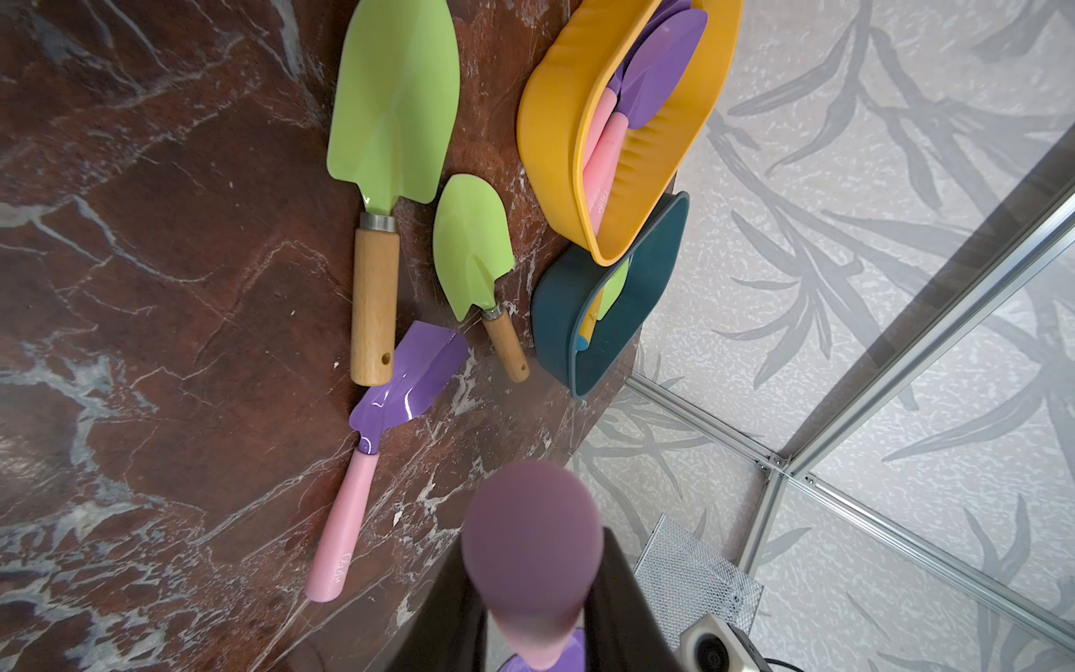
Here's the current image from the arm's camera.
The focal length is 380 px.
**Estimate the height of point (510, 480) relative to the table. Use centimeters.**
16.7 centimetres

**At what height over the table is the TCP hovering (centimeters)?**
17.0 centimetres

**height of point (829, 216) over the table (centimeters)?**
20.8 centimetres

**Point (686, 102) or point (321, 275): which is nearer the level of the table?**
point (321, 275)

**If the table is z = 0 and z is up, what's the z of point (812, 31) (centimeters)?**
10.5 centimetres

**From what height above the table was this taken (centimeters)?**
19.0 centimetres

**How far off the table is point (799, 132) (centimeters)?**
13.3 centimetres

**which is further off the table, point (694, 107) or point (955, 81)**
point (955, 81)

